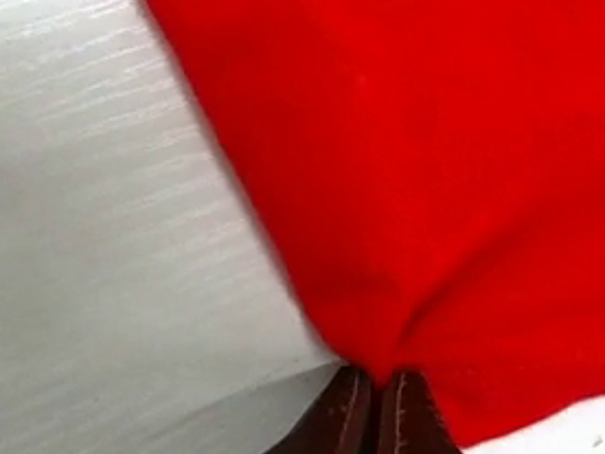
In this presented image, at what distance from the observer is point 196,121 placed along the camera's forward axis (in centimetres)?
12.5

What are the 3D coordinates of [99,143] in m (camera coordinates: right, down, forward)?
(-0.027, -0.011, 0.120)

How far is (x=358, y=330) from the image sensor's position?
0.464ft

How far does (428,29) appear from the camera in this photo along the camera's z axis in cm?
13.2

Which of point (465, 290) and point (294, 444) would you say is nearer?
point (294, 444)

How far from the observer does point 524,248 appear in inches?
5.86

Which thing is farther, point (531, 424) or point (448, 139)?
point (531, 424)

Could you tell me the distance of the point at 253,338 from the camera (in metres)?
0.139

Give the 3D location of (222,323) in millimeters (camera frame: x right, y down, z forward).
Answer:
(-12, 15, 136)

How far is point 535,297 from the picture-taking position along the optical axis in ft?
0.501

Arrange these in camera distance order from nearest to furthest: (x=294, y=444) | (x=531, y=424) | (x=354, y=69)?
(x=294, y=444) → (x=354, y=69) → (x=531, y=424)

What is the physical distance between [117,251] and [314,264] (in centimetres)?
3.0

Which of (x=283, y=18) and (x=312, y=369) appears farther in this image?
(x=312, y=369)

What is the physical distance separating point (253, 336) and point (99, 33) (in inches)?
2.01

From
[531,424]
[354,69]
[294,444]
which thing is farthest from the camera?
[531,424]

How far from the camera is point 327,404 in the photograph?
123 millimetres

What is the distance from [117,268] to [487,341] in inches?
2.64

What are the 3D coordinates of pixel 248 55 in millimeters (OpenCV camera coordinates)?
(-7, -23, 122)

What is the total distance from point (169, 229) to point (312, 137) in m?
0.025

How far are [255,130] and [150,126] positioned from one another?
15 millimetres

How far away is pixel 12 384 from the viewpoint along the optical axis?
12.5 centimetres

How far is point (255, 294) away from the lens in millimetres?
137
